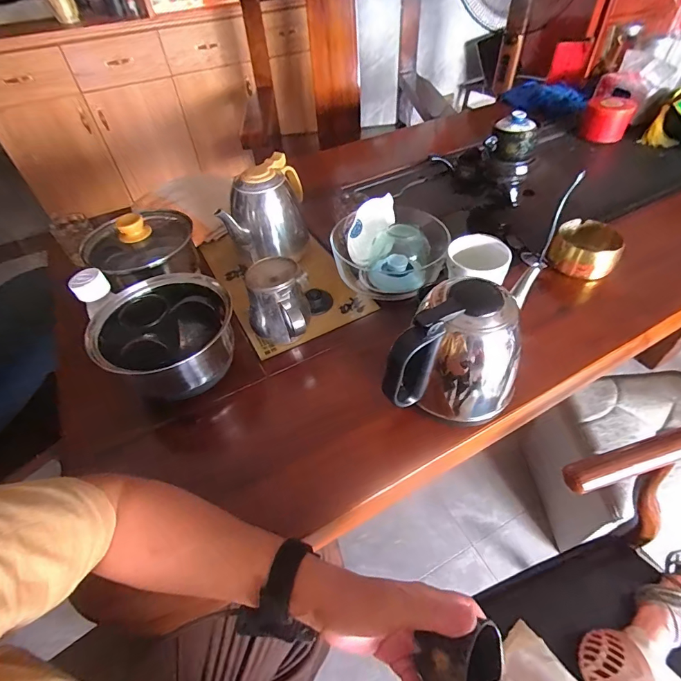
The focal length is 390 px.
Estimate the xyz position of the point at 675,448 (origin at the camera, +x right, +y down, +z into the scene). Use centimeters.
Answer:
(36.1, 11.7, 42.0)

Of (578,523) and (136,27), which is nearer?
(578,523)

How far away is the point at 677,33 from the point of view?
1.041 meters

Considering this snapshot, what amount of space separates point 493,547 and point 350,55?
194.5 cm

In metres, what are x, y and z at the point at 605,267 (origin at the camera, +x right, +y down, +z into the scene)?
(0.399, -0.110, 0.586)

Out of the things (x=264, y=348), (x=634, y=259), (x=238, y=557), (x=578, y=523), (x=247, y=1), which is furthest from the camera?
(x=247, y=1)

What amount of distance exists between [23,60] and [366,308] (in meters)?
1.841

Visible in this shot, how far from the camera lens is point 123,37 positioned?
1624mm

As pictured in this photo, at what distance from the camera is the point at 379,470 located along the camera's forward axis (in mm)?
423

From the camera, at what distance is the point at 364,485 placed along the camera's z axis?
413mm

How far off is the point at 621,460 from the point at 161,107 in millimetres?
2172

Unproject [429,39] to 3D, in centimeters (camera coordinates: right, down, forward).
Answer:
(49.6, -167.7, 217.2)

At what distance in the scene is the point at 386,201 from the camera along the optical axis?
59.9cm

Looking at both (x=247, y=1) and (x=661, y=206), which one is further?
(x=247, y=1)

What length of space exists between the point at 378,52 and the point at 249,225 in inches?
77.80

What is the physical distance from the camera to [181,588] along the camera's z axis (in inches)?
13.27

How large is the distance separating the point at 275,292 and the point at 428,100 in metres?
1.683

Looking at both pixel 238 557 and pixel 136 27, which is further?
pixel 136 27

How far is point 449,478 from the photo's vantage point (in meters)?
1.035

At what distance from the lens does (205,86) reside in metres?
1.848

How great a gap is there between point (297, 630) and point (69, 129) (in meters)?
2.097

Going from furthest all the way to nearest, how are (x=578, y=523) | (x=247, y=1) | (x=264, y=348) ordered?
(x=247, y=1)
(x=578, y=523)
(x=264, y=348)

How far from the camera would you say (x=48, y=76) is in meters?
1.522
